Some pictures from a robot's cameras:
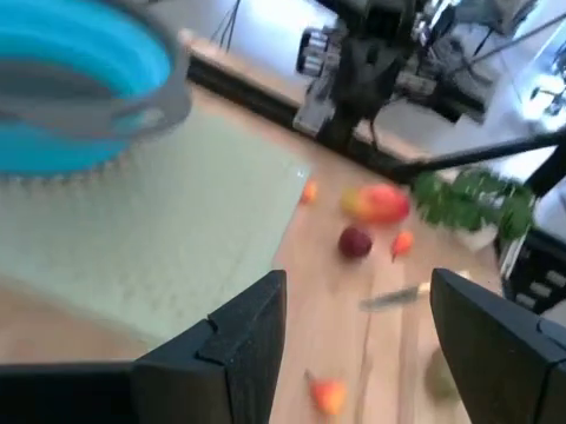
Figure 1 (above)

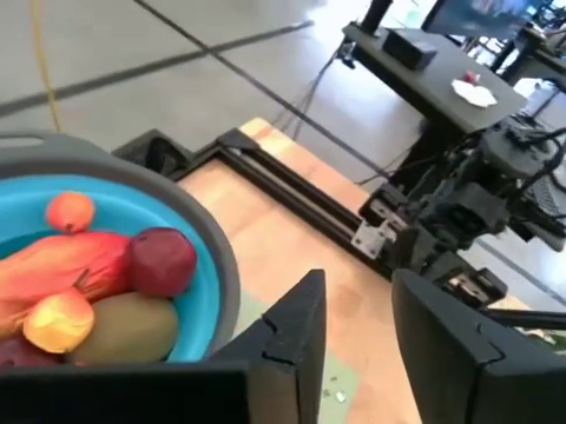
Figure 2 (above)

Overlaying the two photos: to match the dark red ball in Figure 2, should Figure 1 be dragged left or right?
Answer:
Left.
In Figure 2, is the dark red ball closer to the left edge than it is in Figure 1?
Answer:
Yes.
